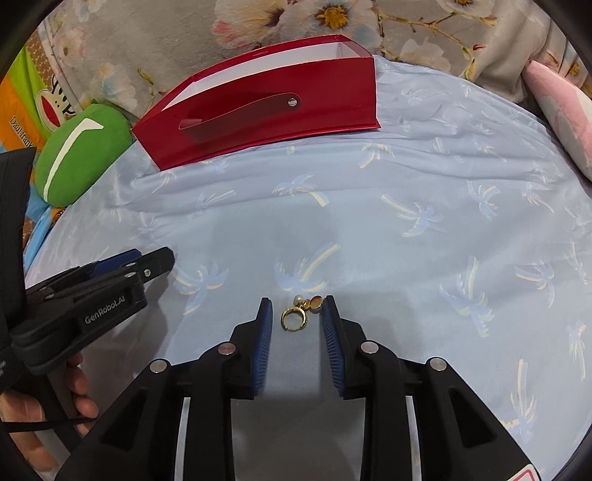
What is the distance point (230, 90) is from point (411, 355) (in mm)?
284

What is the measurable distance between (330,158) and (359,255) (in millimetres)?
119

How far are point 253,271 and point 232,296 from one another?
22 millimetres

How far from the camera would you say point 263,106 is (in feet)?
0.70

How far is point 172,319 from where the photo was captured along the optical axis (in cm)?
13.9

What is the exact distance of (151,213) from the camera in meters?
0.23

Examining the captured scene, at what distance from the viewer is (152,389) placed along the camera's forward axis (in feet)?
0.17

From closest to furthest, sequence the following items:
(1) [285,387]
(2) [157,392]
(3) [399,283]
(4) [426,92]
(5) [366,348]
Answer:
(2) [157,392]
(5) [366,348]
(1) [285,387]
(3) [399,283]
(4) [426,92]

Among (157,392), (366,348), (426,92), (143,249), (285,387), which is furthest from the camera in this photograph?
(426,92)

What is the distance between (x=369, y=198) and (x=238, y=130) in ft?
0.60

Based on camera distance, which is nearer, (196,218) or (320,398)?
(320,398)

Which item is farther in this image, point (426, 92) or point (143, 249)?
point (426, 92)

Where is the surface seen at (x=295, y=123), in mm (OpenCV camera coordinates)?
(-3, -149, 244)

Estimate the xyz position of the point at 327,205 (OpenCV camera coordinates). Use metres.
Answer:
(0.023, -0.034, 0.177)

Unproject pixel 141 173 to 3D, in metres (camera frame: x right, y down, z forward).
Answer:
(-0.273, -0.132, 0.317)

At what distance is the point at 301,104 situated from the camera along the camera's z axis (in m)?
0.22

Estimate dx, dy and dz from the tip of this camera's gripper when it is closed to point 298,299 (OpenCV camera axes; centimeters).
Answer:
(0.0, -0.7, 0.4)

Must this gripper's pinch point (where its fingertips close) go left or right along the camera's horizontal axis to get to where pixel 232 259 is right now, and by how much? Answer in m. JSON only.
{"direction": "left", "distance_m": 0.048}

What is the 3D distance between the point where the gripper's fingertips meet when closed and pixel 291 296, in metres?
0.01

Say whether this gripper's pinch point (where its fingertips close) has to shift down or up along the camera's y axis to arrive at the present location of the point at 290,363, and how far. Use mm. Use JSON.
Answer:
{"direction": "down", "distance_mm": 24}

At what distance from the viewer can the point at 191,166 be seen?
265 millimetres

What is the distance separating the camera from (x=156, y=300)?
0.15m

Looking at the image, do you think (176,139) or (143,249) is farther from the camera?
(176,139)

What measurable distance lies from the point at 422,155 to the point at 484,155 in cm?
9.9

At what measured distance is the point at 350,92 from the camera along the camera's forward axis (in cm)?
20.4

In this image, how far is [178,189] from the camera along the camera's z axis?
0.24 metres

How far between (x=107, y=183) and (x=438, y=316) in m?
0.56
